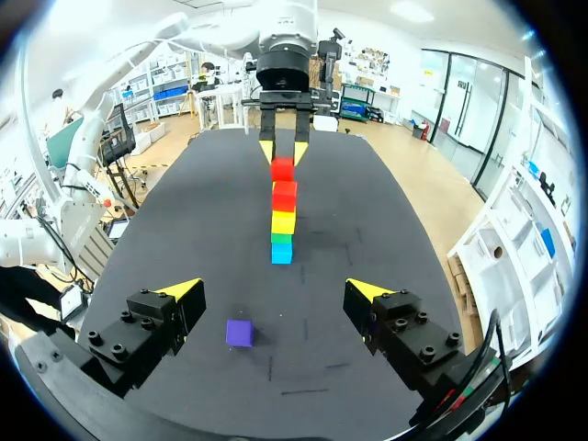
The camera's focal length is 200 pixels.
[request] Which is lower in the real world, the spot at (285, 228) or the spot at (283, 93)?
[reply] The spot at (285, 228).
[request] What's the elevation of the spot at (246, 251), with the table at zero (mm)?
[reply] Approx. 0 mm.
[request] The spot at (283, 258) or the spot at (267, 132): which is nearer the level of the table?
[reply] The spot at (283, 258).
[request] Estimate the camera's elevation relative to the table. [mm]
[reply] Approx. 268 mm.
